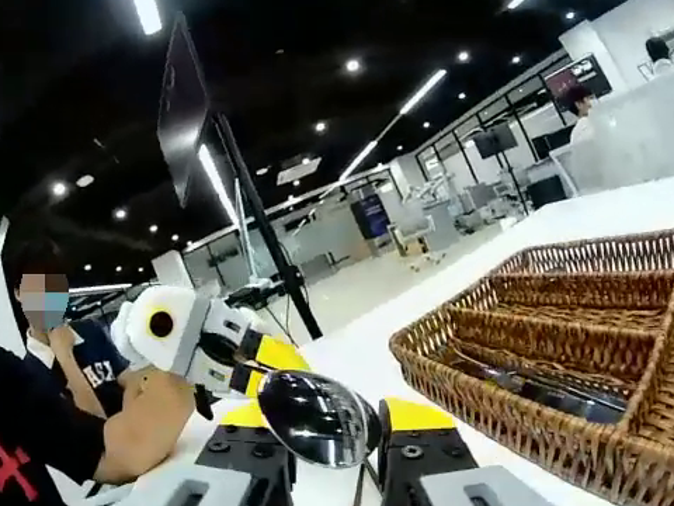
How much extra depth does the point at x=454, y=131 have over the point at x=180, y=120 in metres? 4.55
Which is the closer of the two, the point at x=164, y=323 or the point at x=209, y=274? point at x=164, y=323
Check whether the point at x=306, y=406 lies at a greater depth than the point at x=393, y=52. no
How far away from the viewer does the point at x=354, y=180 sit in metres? 5.59
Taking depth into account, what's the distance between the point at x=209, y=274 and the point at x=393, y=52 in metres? 4.82
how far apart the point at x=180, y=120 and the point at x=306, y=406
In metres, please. 0.83
